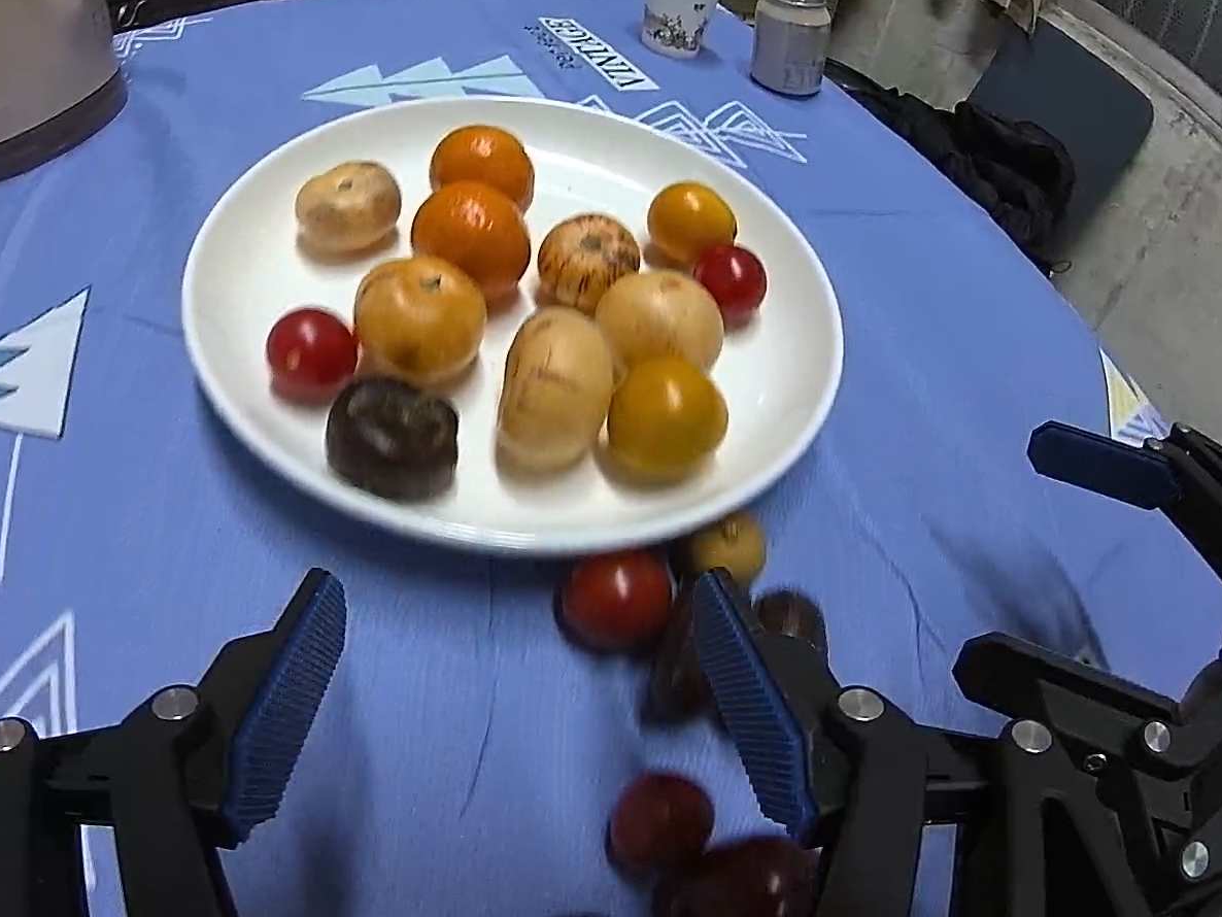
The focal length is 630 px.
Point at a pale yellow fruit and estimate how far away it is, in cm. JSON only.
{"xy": [561, 371], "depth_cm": 17.5}
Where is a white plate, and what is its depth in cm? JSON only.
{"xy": [596, 162], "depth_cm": 31.3}
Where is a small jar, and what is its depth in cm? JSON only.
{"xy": [789, 23], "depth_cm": 40.3}
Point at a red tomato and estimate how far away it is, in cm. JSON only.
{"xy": [309, 343], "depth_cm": 19.0}
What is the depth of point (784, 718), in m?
0.075
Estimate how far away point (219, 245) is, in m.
0.224
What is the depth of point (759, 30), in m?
0.430
